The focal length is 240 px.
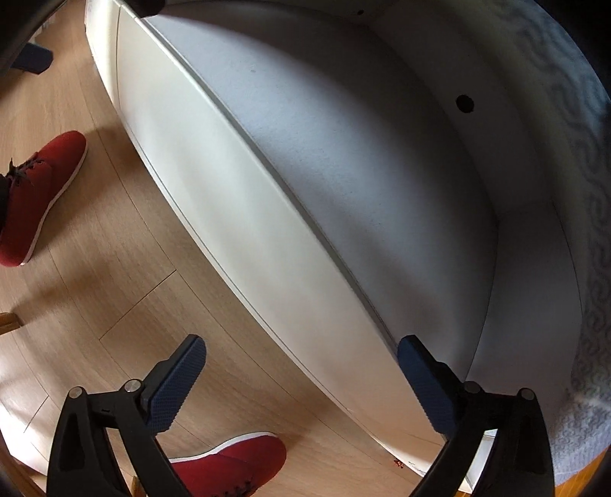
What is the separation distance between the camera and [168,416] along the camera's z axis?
0.233 ft
